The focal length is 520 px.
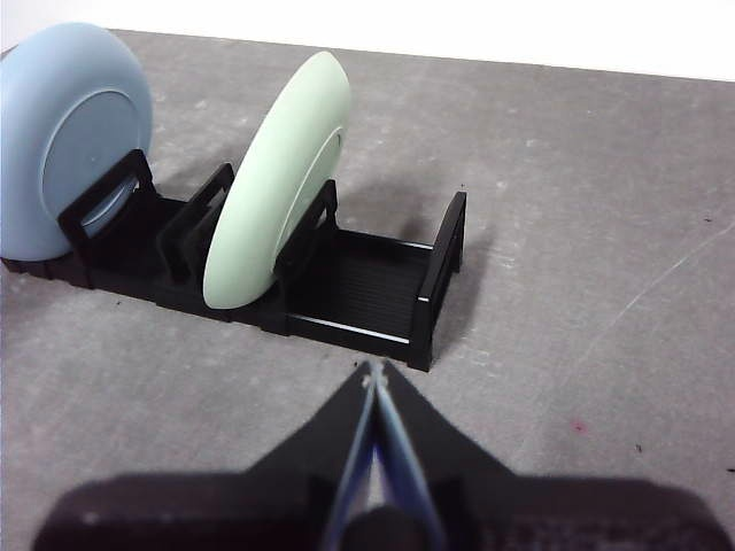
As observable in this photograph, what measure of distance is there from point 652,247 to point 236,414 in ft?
1.224

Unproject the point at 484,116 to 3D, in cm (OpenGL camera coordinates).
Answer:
(13.0, 19.1, -62.7)

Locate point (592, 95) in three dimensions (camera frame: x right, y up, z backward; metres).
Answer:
(0.266, 0.221, -0.644)

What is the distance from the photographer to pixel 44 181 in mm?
383

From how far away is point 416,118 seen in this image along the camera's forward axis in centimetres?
63.2

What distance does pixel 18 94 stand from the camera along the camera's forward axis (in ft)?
1.100

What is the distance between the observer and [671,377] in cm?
36.6

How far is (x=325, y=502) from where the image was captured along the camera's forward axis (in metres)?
0.067

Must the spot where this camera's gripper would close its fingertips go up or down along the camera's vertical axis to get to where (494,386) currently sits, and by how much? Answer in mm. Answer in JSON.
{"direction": "down", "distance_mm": 55}

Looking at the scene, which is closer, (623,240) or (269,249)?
(269,249)

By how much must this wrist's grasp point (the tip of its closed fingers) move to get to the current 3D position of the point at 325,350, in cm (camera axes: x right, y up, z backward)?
(-4.0, -3.4, -26.8)

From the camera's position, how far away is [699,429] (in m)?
0.338

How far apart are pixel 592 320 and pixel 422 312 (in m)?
0.153

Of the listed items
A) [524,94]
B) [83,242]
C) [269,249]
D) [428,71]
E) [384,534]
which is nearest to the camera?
[384,534]

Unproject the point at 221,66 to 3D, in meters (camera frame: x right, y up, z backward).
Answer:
(-0.230, 0.307, -0.767)

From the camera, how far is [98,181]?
0.441 meters

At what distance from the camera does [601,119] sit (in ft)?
1.982

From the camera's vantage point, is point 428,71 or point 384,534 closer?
point 384,534

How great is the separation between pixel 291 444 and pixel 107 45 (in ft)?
1.364

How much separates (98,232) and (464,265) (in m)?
0.330

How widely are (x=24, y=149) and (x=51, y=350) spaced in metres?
0.160

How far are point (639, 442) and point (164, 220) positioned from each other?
44.0 centimetres

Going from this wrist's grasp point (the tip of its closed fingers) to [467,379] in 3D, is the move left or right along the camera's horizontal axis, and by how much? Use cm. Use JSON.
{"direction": "right", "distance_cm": 6.6}

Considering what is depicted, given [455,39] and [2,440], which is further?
[455,39]

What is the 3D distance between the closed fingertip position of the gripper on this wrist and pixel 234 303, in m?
0.248

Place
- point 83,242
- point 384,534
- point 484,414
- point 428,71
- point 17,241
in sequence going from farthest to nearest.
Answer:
1. point 428,71
2. point 83,242
3. point 17,241
4. point 484,414
5. point 384,534

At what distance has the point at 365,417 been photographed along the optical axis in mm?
102
